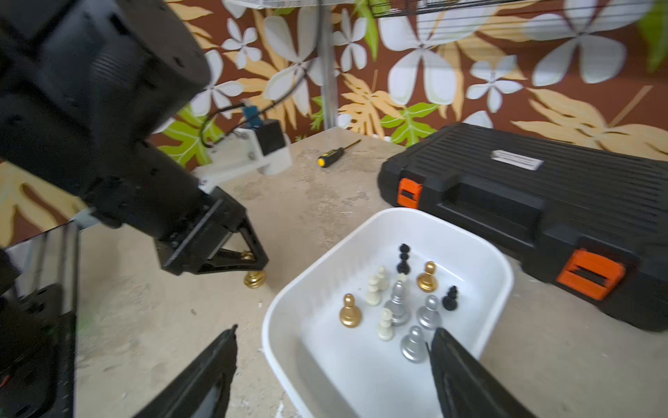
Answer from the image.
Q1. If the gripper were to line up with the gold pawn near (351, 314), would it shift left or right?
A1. Looks like right.

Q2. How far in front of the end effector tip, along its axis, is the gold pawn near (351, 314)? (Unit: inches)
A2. About 5.0 inches along the axis.

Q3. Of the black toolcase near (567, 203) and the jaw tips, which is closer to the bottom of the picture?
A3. The jaw tips are closer to the bottom edge than the black toolcase near (567, 203).

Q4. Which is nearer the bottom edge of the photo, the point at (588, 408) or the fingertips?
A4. The point at (588, 408) is closer to the bottom edge than the fingertips.

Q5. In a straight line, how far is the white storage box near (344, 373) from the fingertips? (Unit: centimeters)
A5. About 17.7 centimeters from the white storage box near (344, 373).

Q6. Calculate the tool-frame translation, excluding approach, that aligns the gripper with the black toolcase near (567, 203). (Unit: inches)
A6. The alignment correction needed for the black toolcase near (567, 203) in gripper coordinates is 11.4 inches right and 1.5 inches down.

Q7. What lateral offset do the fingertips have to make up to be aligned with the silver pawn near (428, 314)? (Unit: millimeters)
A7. Probably 106 millimeters right.

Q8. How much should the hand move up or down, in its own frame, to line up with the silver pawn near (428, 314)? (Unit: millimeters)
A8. The up/down move of the end effector in its own frame that lines it up with the silver pawn near (428, 314) is 130 millimeters down.

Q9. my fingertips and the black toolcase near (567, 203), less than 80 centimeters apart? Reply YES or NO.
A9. YES

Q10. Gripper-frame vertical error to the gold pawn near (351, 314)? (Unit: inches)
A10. The TCP, moving up or down in the gripper's frame to center on the gold pawn near (351, 314), needs to go 5.2 inches down.

